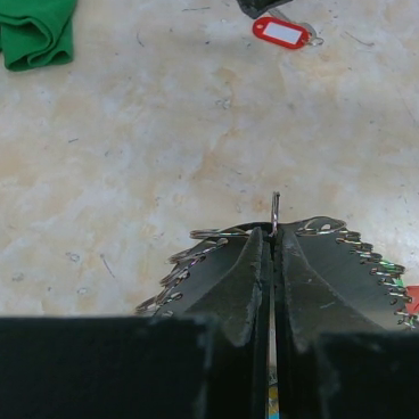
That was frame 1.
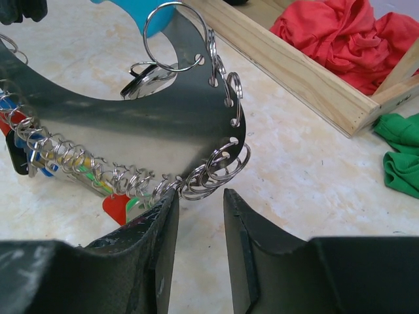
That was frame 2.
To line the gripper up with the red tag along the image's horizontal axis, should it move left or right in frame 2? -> left
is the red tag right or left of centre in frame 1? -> right
